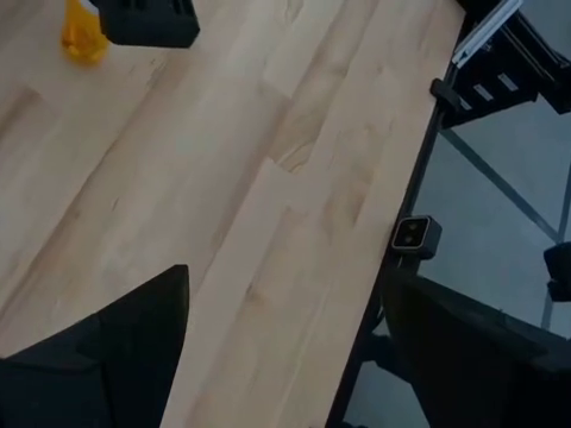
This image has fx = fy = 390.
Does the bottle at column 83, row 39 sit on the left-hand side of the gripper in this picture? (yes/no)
yes

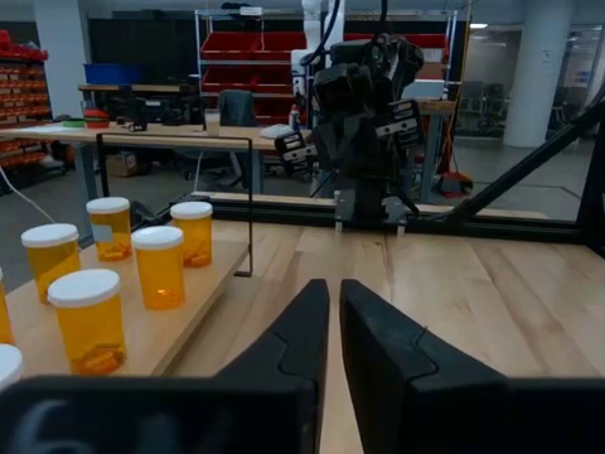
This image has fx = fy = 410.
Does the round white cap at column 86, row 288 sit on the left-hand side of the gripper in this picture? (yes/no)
yes

